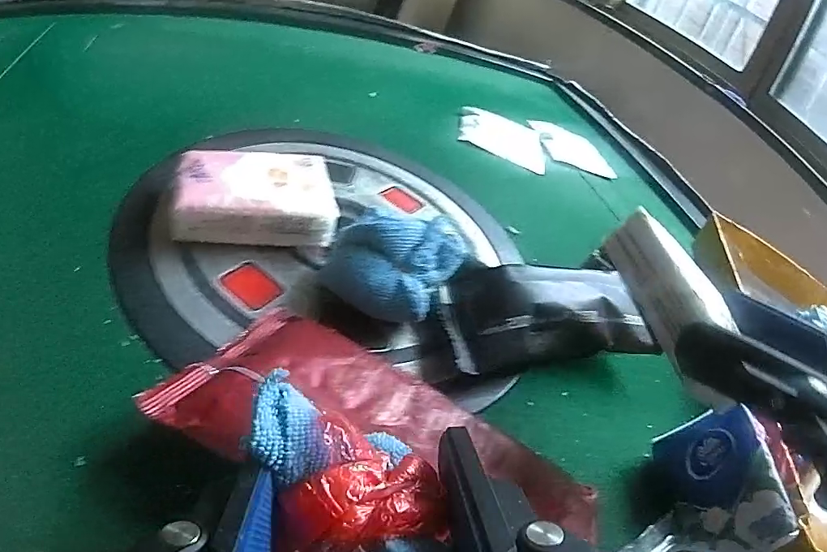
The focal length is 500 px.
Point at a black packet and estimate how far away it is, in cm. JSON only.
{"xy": [505, 318], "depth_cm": 21.8}
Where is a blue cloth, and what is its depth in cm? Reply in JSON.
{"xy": [388, 263], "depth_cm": 21.1}
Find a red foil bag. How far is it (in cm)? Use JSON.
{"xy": [207, 398], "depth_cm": 14.7}
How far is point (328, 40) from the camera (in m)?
0.498
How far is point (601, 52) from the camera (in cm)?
128.7
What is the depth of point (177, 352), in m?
0.187
